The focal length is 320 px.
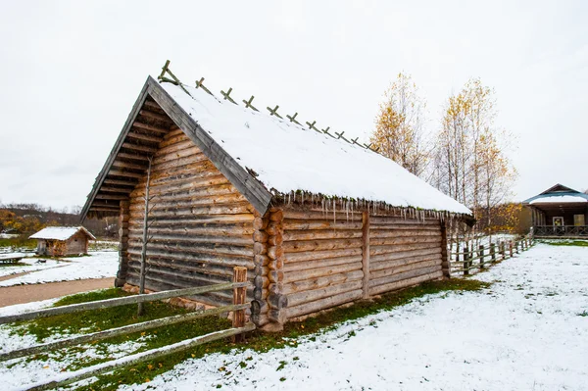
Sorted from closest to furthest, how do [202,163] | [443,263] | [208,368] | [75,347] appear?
[208,368], [75,347], [202,163], [443,263]

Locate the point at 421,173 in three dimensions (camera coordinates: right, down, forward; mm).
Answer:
(9130, -1539, 22938)

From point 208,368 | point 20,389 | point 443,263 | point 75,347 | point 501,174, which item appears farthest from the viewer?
point 501,174

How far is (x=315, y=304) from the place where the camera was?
25.1ft

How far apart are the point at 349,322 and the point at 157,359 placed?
4134 millimetres

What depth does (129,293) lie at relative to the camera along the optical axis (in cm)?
1081

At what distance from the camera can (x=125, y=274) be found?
1157cm

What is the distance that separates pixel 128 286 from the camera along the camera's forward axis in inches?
445

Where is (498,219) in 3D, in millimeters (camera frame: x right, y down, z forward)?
(14488, 1668, 22781)

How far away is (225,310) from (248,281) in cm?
84

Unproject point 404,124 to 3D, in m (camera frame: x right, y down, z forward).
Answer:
(7.66, -4.90, 22.33)

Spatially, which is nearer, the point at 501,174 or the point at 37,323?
the point at 37,323

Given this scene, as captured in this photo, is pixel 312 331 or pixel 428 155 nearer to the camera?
pixel 312 331

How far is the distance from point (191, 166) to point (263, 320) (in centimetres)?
454

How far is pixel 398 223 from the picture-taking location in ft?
35.6

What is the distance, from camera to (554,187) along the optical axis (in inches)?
1342

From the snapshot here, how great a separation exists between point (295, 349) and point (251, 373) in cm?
113

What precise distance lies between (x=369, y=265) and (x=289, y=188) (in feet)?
15.1

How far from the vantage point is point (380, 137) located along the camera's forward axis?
22.6 metres

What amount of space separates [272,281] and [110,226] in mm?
73777

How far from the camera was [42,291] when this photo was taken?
1484cm

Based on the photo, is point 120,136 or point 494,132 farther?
point 494,132

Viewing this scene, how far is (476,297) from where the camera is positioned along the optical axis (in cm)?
1015
